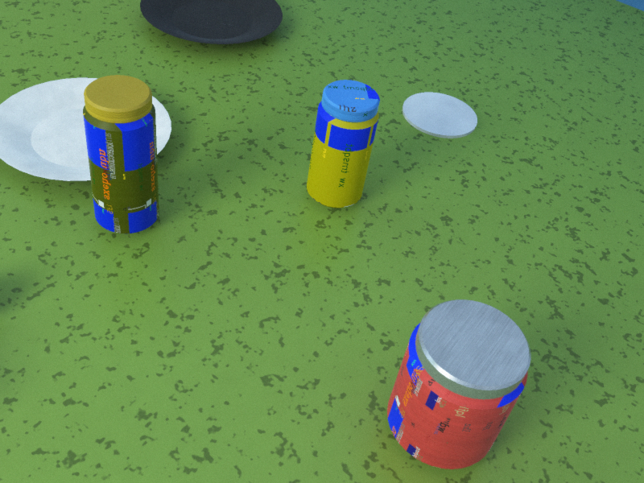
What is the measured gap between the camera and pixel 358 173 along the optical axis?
0.744 metres

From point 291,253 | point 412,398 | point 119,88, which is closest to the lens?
point 412,398

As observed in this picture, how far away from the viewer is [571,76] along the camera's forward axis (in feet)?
3.461

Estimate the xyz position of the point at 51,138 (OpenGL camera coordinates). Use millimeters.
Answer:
(-296, 113, -793)

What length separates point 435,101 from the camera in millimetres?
949

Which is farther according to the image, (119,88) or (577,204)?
(577,204)

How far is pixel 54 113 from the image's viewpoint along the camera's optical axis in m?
0.825

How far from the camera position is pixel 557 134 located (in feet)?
3.075

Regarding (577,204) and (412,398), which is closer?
(412,398)

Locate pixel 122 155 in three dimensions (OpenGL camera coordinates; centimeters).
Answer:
(-17.5, 7.5, -63.5)

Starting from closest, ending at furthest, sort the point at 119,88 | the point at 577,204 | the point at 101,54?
the point at 119,88 < the point at 577,204 < the point at 101,54

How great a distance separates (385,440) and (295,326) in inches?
5.25

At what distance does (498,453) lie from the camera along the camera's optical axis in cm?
58.3

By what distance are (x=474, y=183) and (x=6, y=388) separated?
0.536 metres

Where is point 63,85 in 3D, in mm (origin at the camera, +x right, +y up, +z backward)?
(-302, 182, -845)

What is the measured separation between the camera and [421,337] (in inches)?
20.42

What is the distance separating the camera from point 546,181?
0.860 metres

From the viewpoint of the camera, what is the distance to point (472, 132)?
0.915 m

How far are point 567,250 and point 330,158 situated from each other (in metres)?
0.276

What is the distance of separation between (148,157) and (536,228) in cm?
42.2

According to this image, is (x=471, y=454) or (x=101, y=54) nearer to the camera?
(x=471, y=454)

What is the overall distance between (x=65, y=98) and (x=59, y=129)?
0.052 metres

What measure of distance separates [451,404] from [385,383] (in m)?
0.118
